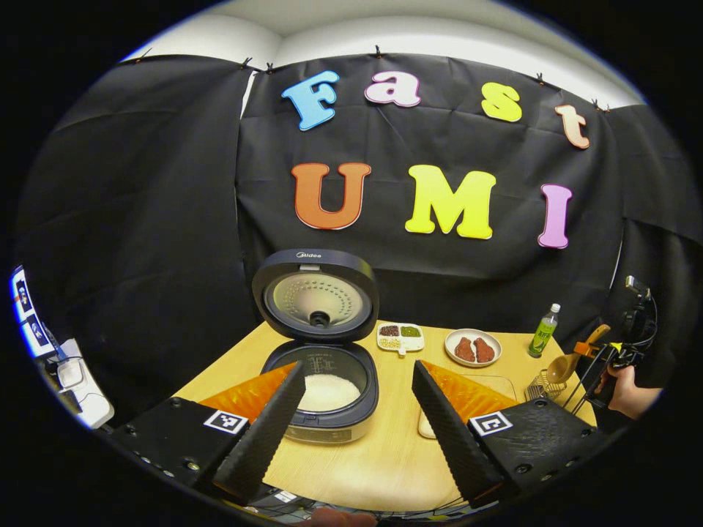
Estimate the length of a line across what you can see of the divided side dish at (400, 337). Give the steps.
Physical size ~ 14.8 cm
Edge pixels: (376, 336), (424, 340)
Size in pixels = sqrt((424 - 376)**2 + (340 - 336)**2) = 48 px
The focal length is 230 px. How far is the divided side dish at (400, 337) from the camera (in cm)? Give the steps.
Distance from the camera = focal length * physical size / size in pixels = 230 * 14.8 / 48 = 70.9 cm
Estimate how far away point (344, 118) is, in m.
0.758
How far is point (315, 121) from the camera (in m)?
0.785
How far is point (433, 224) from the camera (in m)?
0.823
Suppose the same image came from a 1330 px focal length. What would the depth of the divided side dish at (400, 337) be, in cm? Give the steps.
Distance from the camera = focal length * physical size / size in pixels = 1330 * 14.8 / 48 = 410.1 cm
